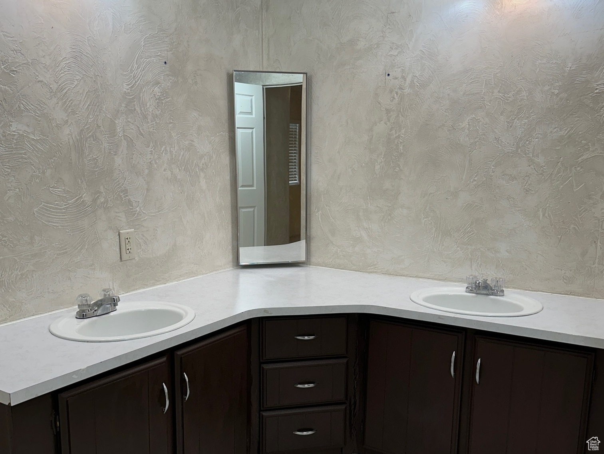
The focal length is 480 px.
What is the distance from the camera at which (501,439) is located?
1.70m

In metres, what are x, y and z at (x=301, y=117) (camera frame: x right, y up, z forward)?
(-0.01, 0.56, 2.43)

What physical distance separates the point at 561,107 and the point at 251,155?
1390mm

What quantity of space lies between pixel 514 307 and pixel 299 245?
42.0 inches

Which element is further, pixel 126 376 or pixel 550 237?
pixel 550 237

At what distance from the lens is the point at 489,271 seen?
214cm

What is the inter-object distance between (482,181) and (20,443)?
1898 millimetres

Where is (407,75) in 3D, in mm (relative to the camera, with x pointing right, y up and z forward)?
(488, 701, 2205)

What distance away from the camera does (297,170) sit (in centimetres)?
245

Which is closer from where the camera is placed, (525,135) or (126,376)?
(126,376)

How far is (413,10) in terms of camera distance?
2.17 metres

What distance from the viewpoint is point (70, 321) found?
5.30 feet

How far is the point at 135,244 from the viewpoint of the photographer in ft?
6.47

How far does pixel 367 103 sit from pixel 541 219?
944 mm

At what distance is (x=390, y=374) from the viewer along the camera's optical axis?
1.90 m

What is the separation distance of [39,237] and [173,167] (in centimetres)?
65

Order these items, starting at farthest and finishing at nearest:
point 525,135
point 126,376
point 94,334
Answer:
point 525,135 > point 94,334 > point 126,376

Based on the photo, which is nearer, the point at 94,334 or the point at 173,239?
the point at 94,334

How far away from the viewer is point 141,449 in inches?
57.2

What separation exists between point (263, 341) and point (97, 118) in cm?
105

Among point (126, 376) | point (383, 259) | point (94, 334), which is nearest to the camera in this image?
point (126, 376)

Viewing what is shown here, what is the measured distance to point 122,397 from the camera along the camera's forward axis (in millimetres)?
1381

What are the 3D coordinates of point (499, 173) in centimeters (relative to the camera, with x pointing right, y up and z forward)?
(86, 23, 206)
